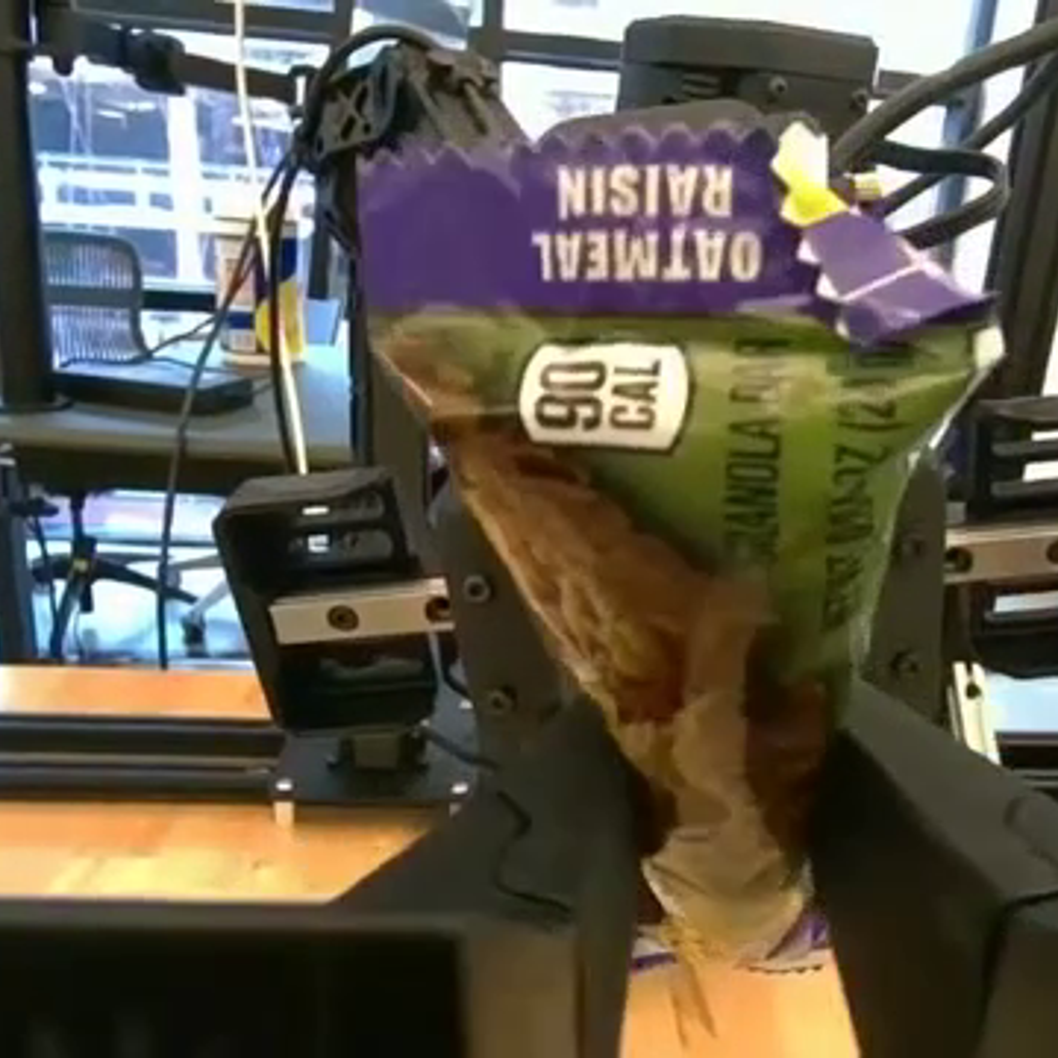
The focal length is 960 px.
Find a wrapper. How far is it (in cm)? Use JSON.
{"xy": [686, 357], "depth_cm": 6.9}
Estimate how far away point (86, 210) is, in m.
2.974
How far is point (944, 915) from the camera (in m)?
0.062
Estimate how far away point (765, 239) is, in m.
0.068
